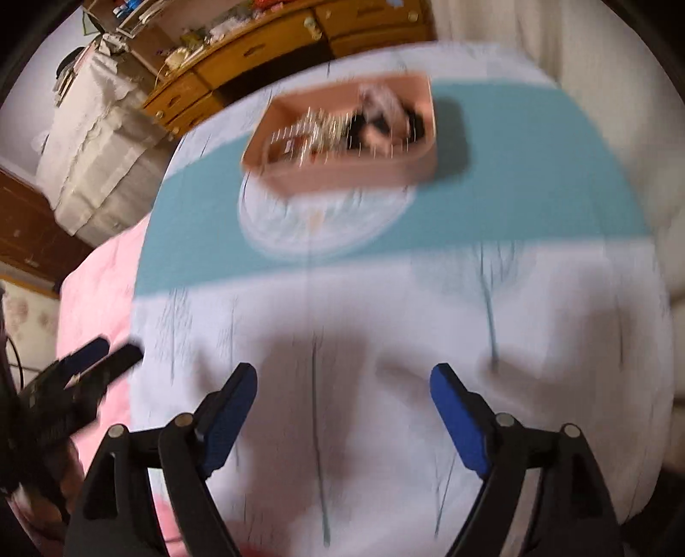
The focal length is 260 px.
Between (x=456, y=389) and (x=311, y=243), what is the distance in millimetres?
167

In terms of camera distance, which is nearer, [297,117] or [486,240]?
[486,240]

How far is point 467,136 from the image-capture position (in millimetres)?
196

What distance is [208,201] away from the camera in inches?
11.49

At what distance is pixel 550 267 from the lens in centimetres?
15.0

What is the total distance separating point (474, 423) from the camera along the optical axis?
0.07 meters

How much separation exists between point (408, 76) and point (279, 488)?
397 millimetres

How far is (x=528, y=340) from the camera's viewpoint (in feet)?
0.48

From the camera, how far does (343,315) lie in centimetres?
19.5

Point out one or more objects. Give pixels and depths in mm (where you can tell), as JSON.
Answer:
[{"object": "wooden dresser", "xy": [265, 46]}, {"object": "round white floral plate", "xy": [300, 232], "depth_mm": 227}, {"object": "salmon-pink box", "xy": [355, 175], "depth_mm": 189}]

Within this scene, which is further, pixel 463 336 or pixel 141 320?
pixel 141 320

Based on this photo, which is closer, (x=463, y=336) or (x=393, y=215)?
(x=463, y=336)

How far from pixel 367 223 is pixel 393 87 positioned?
0.510 ft

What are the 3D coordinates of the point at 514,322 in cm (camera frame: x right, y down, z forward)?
(11.8, 1.9, 15.2)

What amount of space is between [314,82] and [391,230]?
11.69 inches

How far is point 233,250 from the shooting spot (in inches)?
9.88

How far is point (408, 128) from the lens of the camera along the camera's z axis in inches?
7.83

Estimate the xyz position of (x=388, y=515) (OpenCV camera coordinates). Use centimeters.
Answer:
(3.4, 16.7, 14.4)
